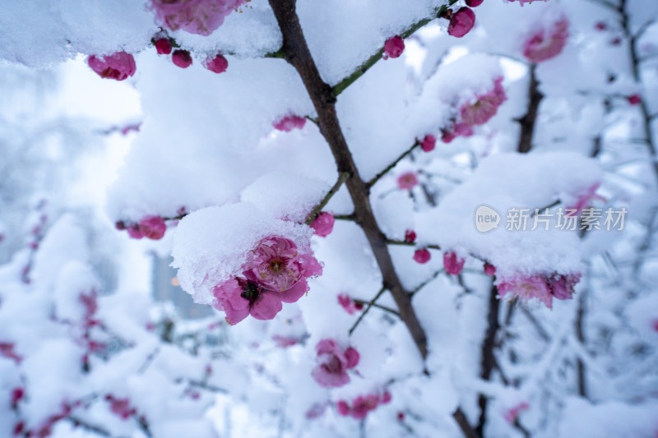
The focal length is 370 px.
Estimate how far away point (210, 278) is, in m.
0.140
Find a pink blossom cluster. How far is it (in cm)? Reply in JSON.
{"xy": [266, 280], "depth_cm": 14.7}
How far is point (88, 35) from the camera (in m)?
0.158
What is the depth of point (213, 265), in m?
0.140
